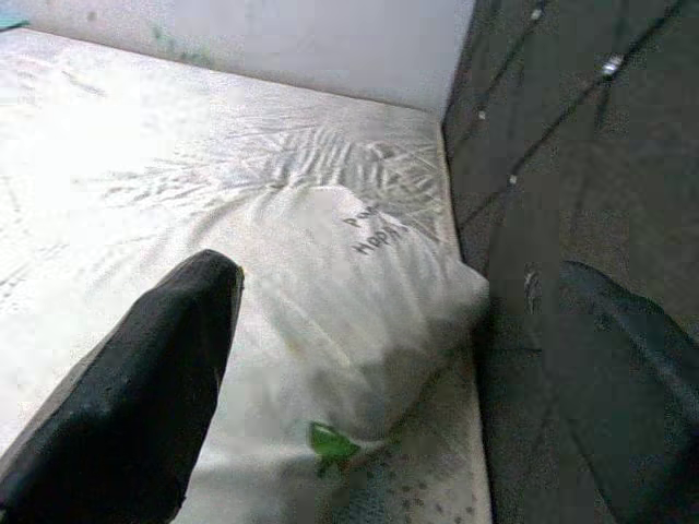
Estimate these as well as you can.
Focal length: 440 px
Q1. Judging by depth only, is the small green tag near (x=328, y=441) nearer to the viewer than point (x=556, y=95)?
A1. yes

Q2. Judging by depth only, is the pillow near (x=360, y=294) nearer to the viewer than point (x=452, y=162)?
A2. yes

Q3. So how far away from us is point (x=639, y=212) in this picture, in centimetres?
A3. 31.8cm

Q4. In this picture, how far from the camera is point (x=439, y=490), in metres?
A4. 0.449m

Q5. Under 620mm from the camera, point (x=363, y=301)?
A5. yes

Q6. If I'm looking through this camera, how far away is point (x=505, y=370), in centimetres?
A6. 49.1cm

